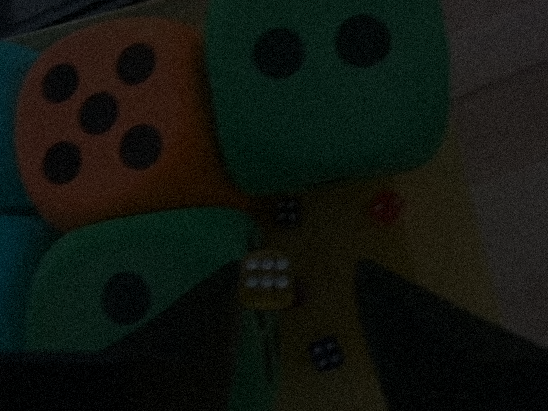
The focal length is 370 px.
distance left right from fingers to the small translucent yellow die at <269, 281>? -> 10 millimetres to the left.
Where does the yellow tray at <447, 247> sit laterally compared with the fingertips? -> 80 millimetres to the right.
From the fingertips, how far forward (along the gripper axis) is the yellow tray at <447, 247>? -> About 72 millimetres.
